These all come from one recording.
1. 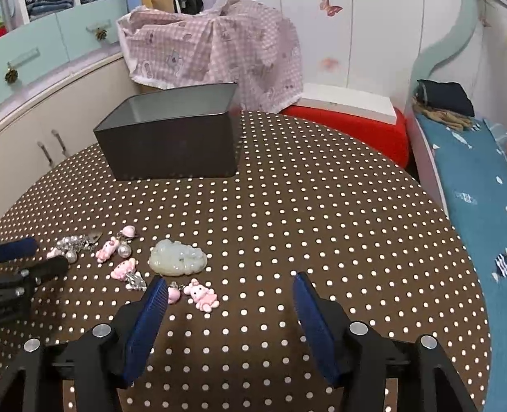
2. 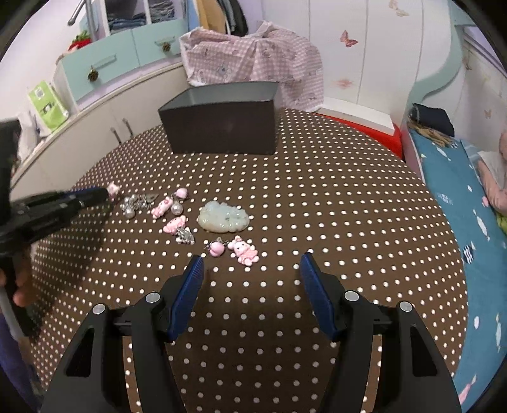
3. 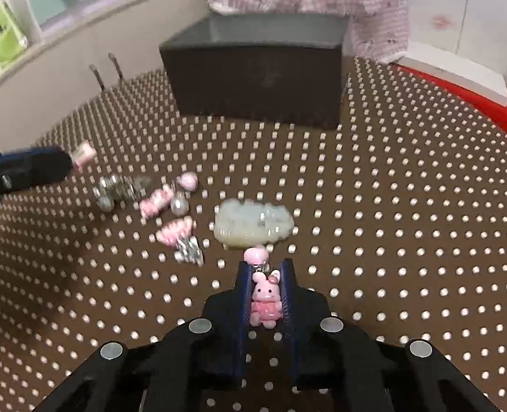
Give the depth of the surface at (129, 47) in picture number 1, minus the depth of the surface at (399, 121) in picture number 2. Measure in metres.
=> -0.216 m
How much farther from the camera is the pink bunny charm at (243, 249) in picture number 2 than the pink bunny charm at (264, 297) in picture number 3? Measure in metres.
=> 0.029 m
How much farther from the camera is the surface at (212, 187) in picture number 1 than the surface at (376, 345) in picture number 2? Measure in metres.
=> 0.151 m
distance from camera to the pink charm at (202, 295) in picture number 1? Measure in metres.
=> 0.157 m
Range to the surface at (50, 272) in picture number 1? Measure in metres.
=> 0.151 m
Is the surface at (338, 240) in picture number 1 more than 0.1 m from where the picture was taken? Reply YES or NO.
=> YES
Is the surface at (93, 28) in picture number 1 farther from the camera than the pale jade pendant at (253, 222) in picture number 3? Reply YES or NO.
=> YES
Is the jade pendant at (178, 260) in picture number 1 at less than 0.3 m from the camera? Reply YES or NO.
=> YES
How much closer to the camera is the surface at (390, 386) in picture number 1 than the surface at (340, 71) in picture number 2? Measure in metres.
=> 0.908 m
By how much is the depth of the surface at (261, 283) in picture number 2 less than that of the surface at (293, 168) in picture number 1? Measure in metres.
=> 0.124 m
